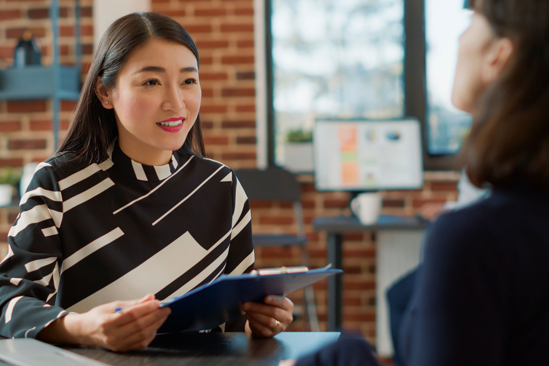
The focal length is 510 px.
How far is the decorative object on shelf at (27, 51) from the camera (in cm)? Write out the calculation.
Endpoints: (27, 30), (27, 65)
True size ≈ 20.5 cm
Apparent size = 65 - 30 = 35 px
Distance = focal length × true size / apparent size = 510 × 20.5 / 35 = 298.7 cm
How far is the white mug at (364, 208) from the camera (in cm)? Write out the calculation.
Endpoints: (366, 192), (366, 225)
True size ≈ 16.2 cm
Apparent size = 225 - 192 = 33 px
Distance = focal length × true size / apparent size = 510 × 16.2 / 33 = 250.4 cm
